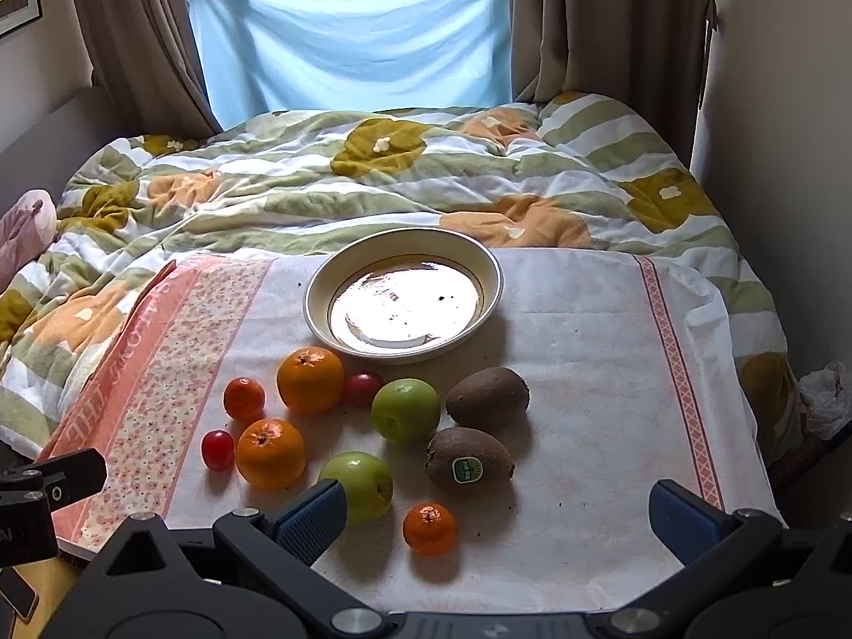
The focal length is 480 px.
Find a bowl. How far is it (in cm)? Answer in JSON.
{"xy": [404, 295], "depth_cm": 48.2}
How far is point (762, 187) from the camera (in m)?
0.985
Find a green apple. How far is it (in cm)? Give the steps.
Pixel: (365, 478)
Opposite edges: (341, 453), (380, 517)
Apparent span = sqrt((380 - 341)^2 + (517 - 453)^2) = 75 px
Actual span ≈ 5.3 cm
Depth = focal length * actual span / apparent span = 480 * 5.3 / 75 = 33.9 cm
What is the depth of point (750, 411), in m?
0.328
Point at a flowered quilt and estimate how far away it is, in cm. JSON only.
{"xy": [574, 171], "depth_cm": 94.5}
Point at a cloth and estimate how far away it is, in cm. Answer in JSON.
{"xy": [630, 42], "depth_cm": 111.6}
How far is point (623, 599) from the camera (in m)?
0.291
